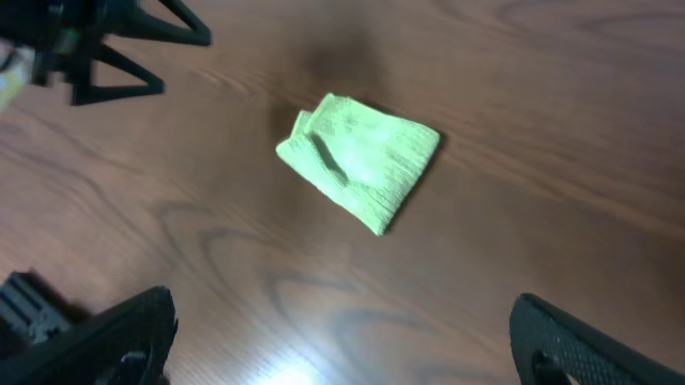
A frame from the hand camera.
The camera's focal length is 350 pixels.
The actual distance between the spot at (x=528, y=159) and the spot at (x=204, y=73) is close to 0.500 metres.
Weighing the spot at (x=204, y=73) against the spot at (x=47, y=35) for camera distance, the nearer is the spot at (x=47, y=35).
From where the picture was taken, the spot at (x=528, y=159) is about 0.391 metres away.
The depth of the spot at (x=614, y=252) is 0.336 metres.
The camera sees the spot at (x=589, y=157) at a depth of 0.376 metres.
Between the spot at (x=47, y=35) and the spot at (x=379, y=186), the distance is 0.295 metres.
